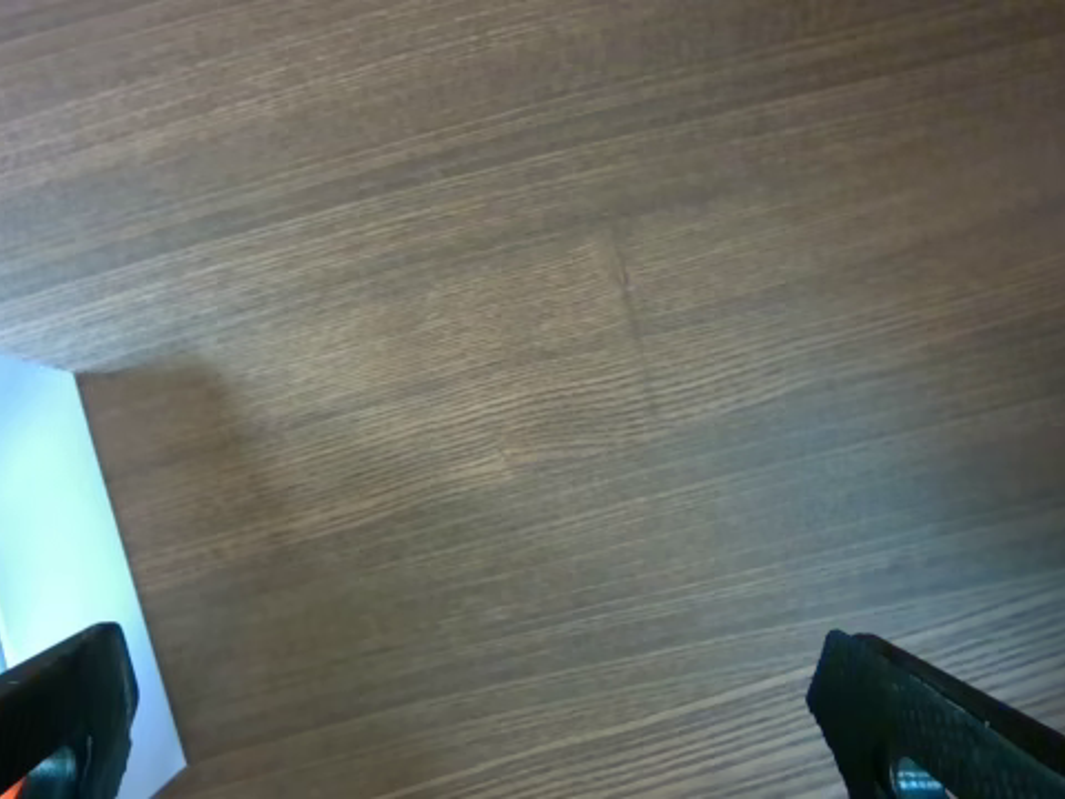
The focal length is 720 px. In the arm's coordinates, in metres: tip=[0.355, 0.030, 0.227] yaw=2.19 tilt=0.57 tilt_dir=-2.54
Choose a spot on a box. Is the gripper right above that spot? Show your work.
Box: pixel (1, 402)
Going straight down, the gripper lands at: (490, 544)
Error right in the picture ≈ -0.188 m
Error up in the picture ≈ 0.055 m
Picture right, in the arm's axes = (cos(yaw), sin(yaw)) = (cos(2.19), sin(2.19)) = (-0.580, 0.814)
Picture up, in the arm's axes = (-sin(yaw), cos(yaw)) = (-0.814, -0.580)
Move = error right · picture right + error up · picture up = -0.188 · (-0.580, 0.814) + 0.055 · (-0.814, -0.580) = (0.064, -0.185) m
Goal = tip + move = (0.355, 0.030) + (0.064, -0.185) = (0.419, -0.155) m
Length of the move = √(0.064² + (-0.185)²) = 0.196 m
Lined up (within 0.02 m)? 0.196 ≥ 0.02, so no
